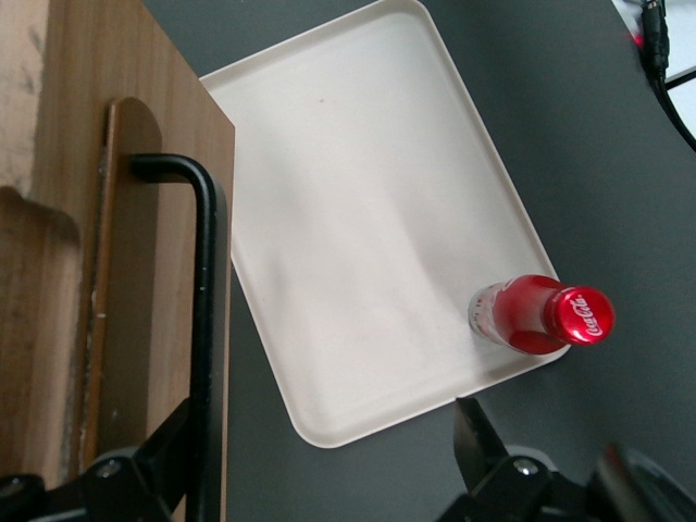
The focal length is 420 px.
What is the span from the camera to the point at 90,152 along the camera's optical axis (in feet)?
0.425

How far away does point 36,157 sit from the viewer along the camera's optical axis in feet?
0.358

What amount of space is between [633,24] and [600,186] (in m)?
0.166

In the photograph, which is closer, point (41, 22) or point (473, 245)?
point (41, 22)

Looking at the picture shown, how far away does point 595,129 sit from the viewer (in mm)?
393

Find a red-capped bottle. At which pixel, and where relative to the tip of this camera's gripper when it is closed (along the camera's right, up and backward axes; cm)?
[544, 315], offset (10.9, 2.5, -6.2)

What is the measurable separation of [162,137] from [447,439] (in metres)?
0.335

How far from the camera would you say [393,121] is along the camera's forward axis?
41.1cm

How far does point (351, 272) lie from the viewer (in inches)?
15.67

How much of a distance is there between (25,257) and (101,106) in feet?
0.180

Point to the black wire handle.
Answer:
[203,315]

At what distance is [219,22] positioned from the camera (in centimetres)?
44.2

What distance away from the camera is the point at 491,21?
414 millimetres

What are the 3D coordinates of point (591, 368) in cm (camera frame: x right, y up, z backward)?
(21.1, -9.5, -37.0)

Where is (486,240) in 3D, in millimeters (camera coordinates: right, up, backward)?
(124, 19, -390)

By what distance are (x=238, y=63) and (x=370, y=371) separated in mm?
335

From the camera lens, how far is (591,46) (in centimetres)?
40.3

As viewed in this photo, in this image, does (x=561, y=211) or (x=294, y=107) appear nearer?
(x=561, y=211)
